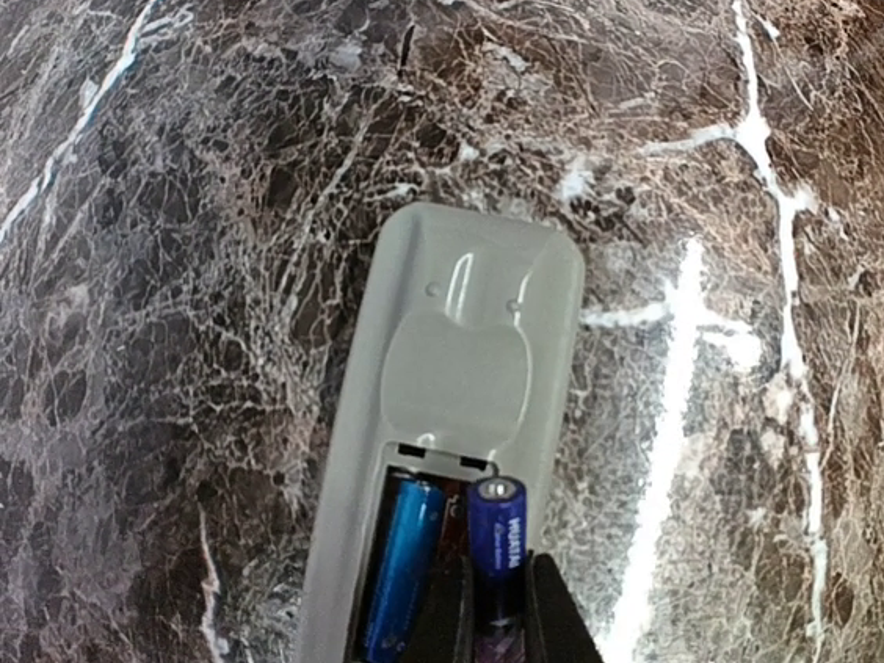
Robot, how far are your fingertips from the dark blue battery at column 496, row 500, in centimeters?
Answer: Approximately 2.2 cm.
